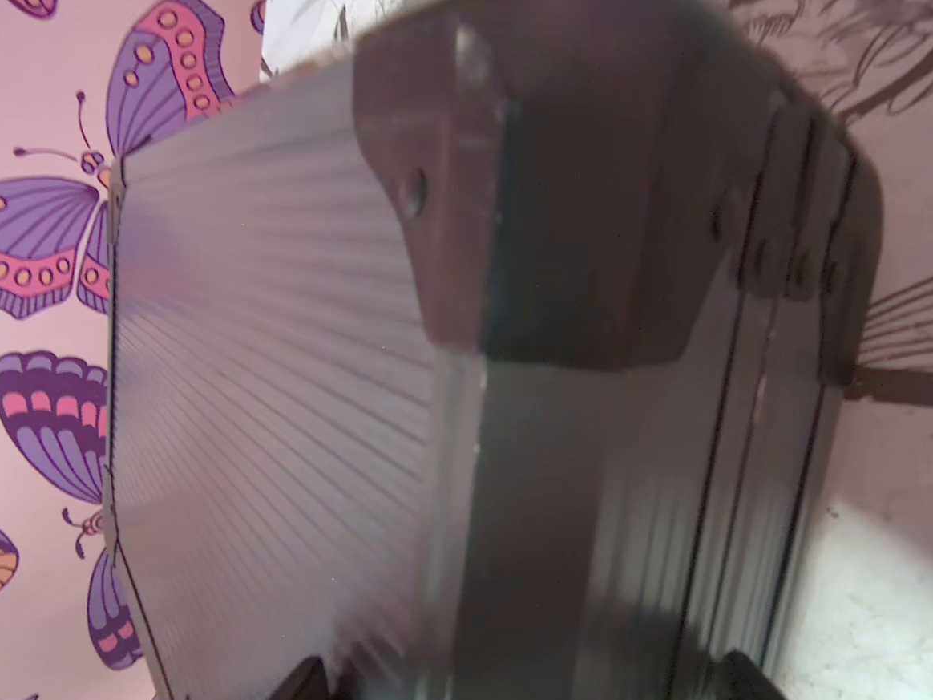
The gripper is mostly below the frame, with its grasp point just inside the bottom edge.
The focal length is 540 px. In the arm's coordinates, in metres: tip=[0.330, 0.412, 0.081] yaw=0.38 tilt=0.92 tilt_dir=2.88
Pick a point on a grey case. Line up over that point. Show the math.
Grey case: pixel (496, 275)
Going straight down, the gripper lands at: (526, 689)
Gap right in the image: about 0.025 m, after correcting for the viewing angle (in raw pixels, the point is left of the landing spot)
Gap up in the image: about 0.060 m
Image right, in the arm's axes = (cos(yaw), sin(yaw)) = (cos(0.38), sin(0.38)) = (0.929, 0.371)
Image up, in the arm's axes = (-sin(yaw), cos(yaw)) = (-0.371, 0.929)
Move = gap right * image right + gap up * image up = 0.025 * (0.929, 0.371) + 0.060 * (-0.371, 0.929) = (0.001, 0.065) m
Target = tip + move = (0.330, 0.412) + (0.001, 0.065) = (0.331, 0.477) m
Length of the move = sqrt(0.001^2 + 0.065^2) = 0.065 m
Lined up already (within 0.02 m)? 0.065 >= 0.02, so no
